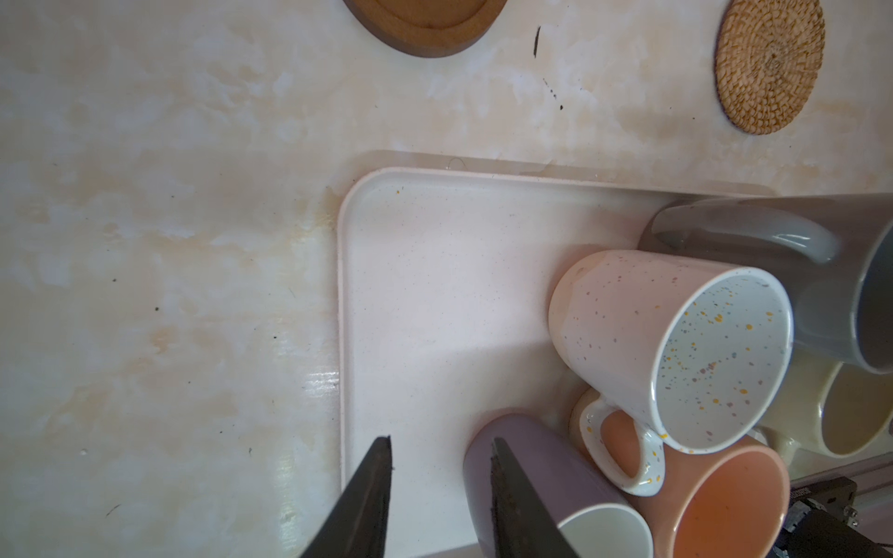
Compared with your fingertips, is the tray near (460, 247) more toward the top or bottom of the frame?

top

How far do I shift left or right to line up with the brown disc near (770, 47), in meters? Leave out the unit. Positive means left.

-0.258

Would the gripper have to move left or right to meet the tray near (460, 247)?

right

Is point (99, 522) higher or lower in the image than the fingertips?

lower

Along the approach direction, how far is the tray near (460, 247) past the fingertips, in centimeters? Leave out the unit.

12.9

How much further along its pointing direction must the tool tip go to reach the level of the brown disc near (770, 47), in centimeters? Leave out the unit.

22.2

